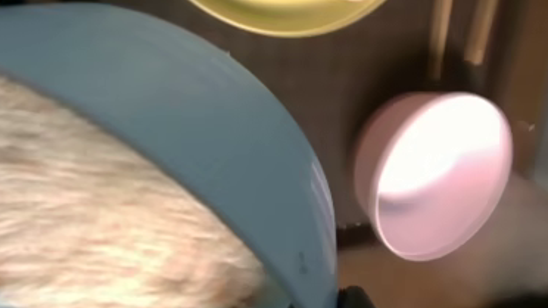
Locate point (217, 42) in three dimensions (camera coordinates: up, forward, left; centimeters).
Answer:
(6.2, 26.6, 3.1)

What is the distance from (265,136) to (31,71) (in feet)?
0.138

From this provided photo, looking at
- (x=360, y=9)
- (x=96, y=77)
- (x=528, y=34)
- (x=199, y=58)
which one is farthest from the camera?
(x=528, y=34)

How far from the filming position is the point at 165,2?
0.814 feet

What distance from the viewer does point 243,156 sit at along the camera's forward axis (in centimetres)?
8.3

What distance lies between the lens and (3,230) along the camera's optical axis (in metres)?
0.133

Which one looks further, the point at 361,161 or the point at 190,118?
the point at 361,161

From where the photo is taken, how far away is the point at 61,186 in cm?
13.0

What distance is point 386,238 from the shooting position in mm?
334

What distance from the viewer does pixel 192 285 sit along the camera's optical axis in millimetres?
141

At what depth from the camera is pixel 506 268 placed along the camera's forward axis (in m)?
0.479

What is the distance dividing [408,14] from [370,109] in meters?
0.069

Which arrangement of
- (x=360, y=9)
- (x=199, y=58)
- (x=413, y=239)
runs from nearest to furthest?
(x=199, y=58), (x=360, y=9), (x=413, y=239)

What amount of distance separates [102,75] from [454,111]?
292 mm

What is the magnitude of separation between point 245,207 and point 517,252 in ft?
1.600

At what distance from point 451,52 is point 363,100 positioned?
0.082 metres

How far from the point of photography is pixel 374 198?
301mm

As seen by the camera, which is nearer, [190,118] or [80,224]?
[190,118]

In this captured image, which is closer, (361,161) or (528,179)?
(361,161)

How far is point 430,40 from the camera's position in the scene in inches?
12.87

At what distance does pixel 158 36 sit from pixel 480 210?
0.309m

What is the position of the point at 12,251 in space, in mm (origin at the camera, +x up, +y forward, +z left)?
(-26, 136, 69)

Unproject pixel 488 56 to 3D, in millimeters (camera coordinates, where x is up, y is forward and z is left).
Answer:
(76, 356, -168)
